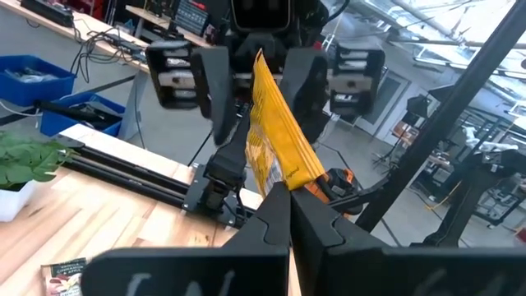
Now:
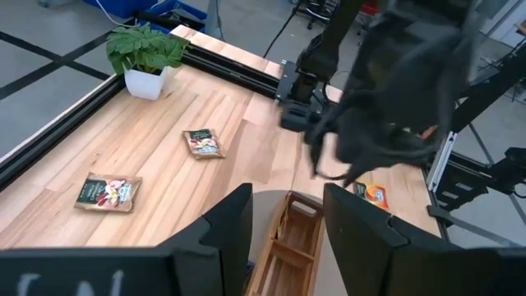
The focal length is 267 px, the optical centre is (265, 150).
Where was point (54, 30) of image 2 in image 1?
out of view
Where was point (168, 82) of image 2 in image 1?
[39, 195]
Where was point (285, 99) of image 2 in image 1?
[194, 208]
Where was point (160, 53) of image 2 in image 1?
[22, 164]
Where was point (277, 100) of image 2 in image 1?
[184, 211]
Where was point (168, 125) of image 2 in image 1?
[20, 258]
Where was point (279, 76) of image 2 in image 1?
[189, 181]
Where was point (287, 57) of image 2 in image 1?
[209, 152]
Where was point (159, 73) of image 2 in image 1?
[18, 189]
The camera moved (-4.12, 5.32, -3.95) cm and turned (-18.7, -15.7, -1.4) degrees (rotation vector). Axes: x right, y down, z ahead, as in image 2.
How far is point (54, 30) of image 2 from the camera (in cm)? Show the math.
Same point in image 1: out of view, so can't triangulate
Estimated depth ≈ 190.5 cm
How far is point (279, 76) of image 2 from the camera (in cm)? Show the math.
Same point in image 1: (189, 181)
Lens distortion: small
With the camera's turn undone = (189, 181) rotated by (18.7, 15.7, 1.4) degrees = (264, 92)
Shift in y = 92 - 76 = 16 px
Pixels from centre = 92 - 150 = -58 px
Depth = (focal length * move down - pixels from centre * move ahead) / shift = (267 * 5.32 - (-58) * (-3.95)) / 16 = (1420.44 - 229.1) / 16 = 1191.34 / 16 = 74.5 cm
